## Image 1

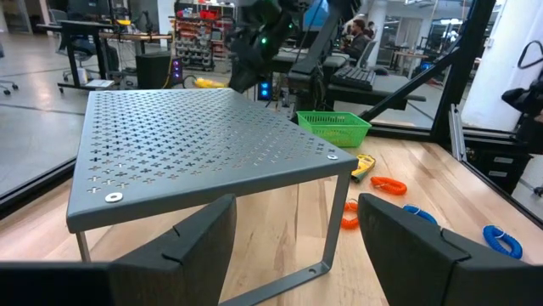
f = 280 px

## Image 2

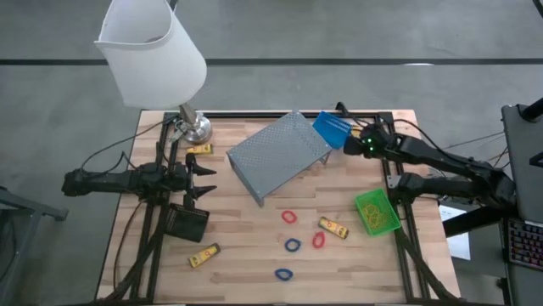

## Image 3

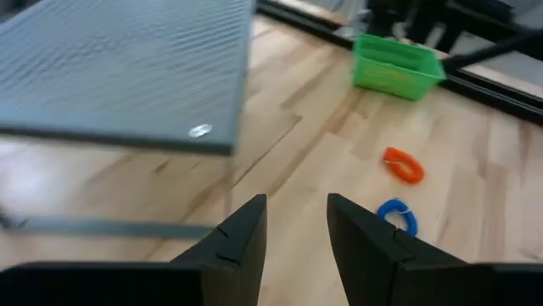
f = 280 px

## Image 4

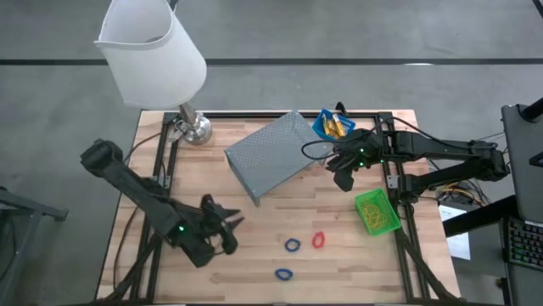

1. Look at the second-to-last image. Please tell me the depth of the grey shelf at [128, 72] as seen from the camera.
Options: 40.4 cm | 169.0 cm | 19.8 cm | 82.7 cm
19.8 cm
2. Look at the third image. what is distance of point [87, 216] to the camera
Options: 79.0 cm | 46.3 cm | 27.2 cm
27.2 cm
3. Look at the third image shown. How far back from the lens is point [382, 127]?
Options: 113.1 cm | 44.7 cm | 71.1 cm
44.7 cm
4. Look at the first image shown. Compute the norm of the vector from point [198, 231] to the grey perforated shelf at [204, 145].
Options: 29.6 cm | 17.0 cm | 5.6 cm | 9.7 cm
17.0 cm
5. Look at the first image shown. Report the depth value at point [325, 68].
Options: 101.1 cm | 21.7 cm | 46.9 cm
101.1 cm
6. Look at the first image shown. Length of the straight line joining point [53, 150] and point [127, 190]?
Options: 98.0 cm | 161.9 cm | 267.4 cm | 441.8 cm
267.4 cm
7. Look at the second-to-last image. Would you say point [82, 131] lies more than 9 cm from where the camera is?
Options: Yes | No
Yes
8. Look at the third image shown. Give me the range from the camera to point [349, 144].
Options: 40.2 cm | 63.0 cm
40.2 cm
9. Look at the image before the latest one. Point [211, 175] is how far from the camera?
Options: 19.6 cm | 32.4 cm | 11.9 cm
32.4 cm
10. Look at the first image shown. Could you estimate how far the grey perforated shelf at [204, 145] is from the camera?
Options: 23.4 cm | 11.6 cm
23.4 cm
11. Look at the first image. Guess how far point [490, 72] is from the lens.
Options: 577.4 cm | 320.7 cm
320.7 cm
